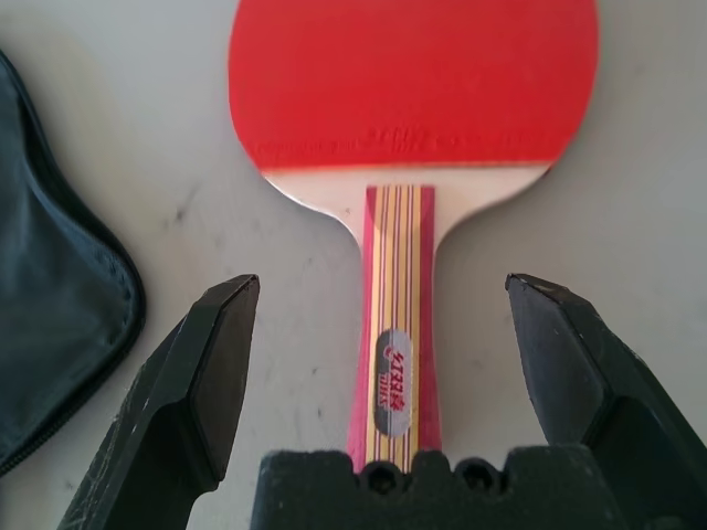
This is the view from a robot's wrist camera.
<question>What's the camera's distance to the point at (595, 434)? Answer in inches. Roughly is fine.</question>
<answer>3 in</answer>
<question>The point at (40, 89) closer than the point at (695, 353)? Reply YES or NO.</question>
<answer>NO</answer>
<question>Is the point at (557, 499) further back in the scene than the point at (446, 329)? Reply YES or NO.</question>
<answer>NO</answer>
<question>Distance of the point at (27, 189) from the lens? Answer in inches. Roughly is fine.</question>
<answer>8 in</answer>
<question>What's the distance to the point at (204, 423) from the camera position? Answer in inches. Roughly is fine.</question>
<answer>3 in</answer>
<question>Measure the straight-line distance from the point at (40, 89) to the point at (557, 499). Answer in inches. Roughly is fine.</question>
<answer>11 in</answer>
